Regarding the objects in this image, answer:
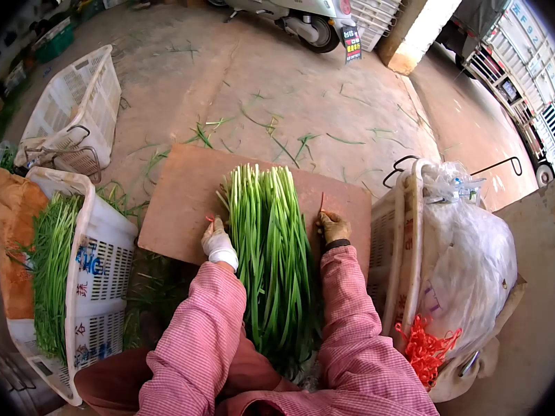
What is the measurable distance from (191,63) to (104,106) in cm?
63.8

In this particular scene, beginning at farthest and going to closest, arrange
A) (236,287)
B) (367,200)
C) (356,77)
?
(356,77) > (367,200) > (236,287)

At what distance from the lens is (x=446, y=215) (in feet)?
1.29

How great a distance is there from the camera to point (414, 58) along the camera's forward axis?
4.016ft

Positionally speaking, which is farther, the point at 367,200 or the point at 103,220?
the point at 367,200

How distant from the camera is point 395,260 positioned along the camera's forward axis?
19.18 inches

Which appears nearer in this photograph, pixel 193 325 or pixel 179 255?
pixel 193 325

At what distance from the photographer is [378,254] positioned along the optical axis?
0.61 meters

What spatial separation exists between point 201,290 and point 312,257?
0.27m

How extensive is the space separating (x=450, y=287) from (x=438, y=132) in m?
1.67

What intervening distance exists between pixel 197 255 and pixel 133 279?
1.372 feet

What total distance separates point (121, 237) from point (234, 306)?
501 mm

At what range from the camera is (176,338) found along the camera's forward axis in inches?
9.15

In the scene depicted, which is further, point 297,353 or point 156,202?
point 156,202

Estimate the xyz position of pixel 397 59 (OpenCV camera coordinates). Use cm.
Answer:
(107.6, -132.4, 132.1)

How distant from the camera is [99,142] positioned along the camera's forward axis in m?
0.63

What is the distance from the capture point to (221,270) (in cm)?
32.8

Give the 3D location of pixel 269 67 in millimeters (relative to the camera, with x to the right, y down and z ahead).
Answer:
(-52, -899, 1140)

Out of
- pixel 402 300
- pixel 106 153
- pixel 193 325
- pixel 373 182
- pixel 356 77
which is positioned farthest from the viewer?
pixel 356 77

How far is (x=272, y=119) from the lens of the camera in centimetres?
98.9

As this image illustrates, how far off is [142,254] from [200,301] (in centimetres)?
55.0

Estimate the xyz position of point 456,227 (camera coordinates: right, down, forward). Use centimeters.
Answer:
(41.1, 4.3, 35.9)

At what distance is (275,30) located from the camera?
1.31 meters
